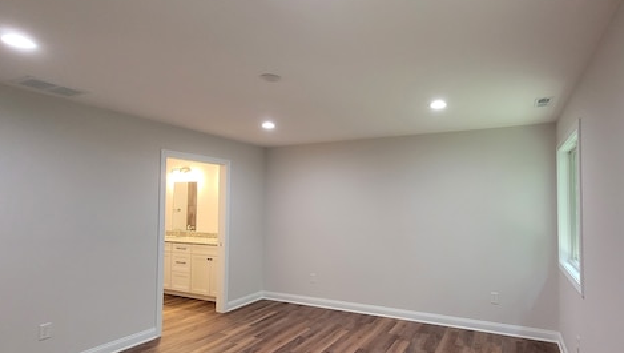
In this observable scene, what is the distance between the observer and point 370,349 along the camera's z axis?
3.55m

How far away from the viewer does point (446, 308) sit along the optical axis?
419 centimetres

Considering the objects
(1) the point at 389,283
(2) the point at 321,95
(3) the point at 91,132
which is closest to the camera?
(2) the point at 321,95

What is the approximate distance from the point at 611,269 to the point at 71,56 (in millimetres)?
3388

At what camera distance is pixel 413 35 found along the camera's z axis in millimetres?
1952

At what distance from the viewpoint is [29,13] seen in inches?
78.2

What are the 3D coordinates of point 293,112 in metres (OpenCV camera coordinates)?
(-0.16, -0.62, 3.63)

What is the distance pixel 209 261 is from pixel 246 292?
0.73m

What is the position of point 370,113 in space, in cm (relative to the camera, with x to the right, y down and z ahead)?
(60, -62, 358)

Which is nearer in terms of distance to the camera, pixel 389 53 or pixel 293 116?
pixel 389 53

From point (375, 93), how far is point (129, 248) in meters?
2.99

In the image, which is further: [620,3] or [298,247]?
[298,247]

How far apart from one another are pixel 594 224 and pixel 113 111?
4.24 m

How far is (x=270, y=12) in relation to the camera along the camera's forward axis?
1.82m

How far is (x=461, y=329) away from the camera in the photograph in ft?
13.1

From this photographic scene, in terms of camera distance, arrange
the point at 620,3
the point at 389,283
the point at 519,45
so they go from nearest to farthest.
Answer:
the point at 620,3, the point at 519,45, the point at 389,283

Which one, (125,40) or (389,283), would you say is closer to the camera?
(125,40)

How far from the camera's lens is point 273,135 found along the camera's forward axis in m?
4.79

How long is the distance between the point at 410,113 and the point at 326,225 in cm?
226

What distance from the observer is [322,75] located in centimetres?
259

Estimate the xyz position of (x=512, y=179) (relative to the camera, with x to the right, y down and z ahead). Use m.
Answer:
(2.33, 0.03, 3.90)

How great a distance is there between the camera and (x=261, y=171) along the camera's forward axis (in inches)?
226

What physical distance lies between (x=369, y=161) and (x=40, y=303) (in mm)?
3714
